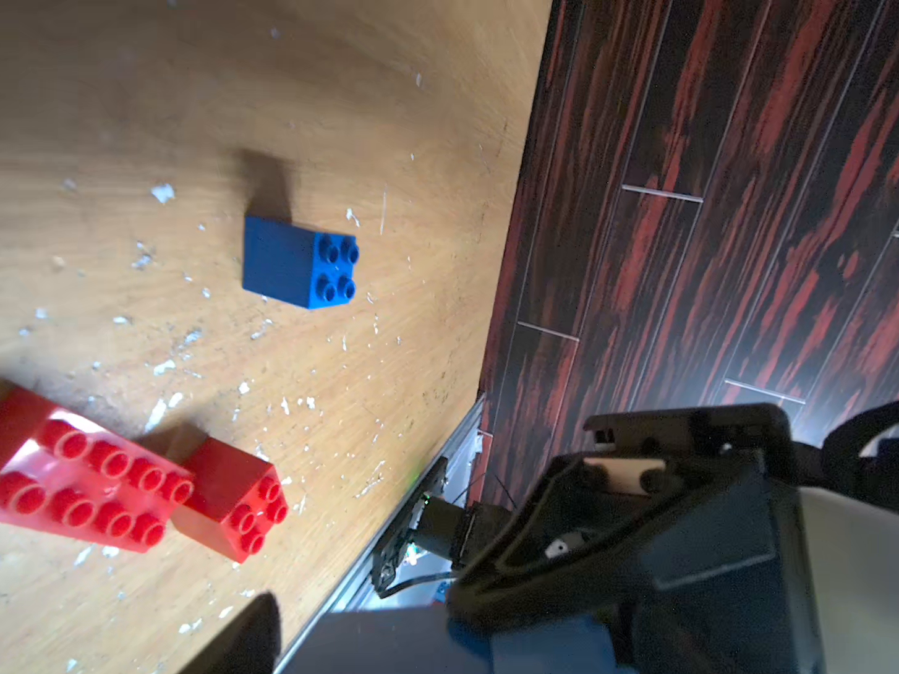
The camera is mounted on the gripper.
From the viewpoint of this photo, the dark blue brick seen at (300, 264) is 184 mm away.
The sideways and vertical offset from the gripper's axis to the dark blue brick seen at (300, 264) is 65 mm to the left and 46 mm up.
